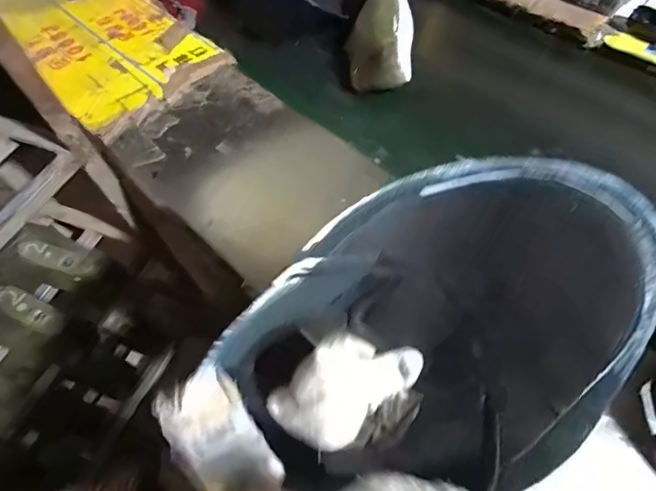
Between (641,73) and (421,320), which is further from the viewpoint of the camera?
(641,73)

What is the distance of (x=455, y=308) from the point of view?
0.27 meters

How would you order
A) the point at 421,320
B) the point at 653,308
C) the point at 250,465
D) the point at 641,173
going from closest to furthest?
the point at 250,465 < the point at 653,308 < the point at 421,320 < the point at 641,173

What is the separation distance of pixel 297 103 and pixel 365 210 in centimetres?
57.9

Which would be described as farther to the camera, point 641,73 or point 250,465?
point 641,73

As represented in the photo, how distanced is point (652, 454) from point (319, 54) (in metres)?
0.71

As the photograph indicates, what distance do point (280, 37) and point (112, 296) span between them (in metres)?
0.51

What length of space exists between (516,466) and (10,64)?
1.821 feet

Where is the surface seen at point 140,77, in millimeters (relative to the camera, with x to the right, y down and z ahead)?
(-268, -244, 619)

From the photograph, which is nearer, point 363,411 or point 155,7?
point 363,411

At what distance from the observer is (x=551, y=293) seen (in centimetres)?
24.0

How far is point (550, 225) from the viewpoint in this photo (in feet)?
0.74

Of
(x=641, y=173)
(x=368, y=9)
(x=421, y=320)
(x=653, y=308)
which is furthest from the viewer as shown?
(x=368, y=9)

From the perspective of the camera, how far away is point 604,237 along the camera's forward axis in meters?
0.22

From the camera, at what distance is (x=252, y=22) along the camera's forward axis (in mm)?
688

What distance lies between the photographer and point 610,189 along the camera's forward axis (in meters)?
0.20

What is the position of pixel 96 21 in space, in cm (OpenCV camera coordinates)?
(-37.5, -36.8, 70.0)

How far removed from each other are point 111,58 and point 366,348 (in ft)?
1.99

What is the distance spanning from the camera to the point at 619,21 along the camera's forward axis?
633 millimetres

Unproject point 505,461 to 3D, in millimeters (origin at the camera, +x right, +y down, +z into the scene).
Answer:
(104, 126, 240)

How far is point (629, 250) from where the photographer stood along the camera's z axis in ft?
0.69

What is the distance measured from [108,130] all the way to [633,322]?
2.008ft

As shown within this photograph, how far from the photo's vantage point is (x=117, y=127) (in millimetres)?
574
